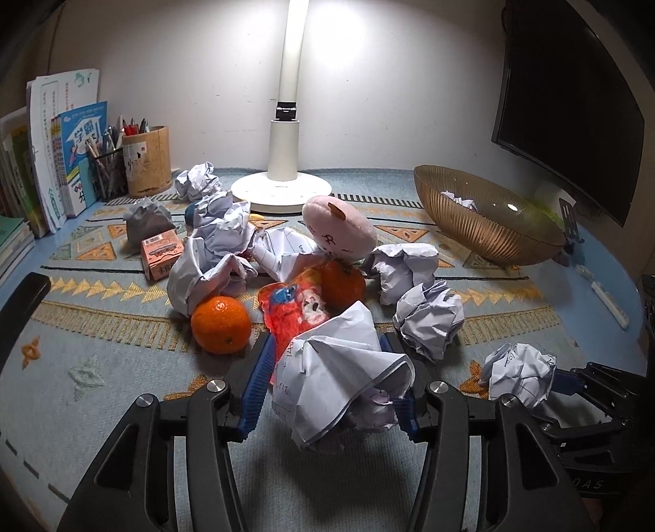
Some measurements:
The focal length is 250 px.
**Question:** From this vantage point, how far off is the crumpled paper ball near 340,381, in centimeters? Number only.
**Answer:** 8

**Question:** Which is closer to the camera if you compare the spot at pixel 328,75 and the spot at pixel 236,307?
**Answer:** spot at pixel 236,307

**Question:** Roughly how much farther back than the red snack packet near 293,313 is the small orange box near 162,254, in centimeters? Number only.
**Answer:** 4

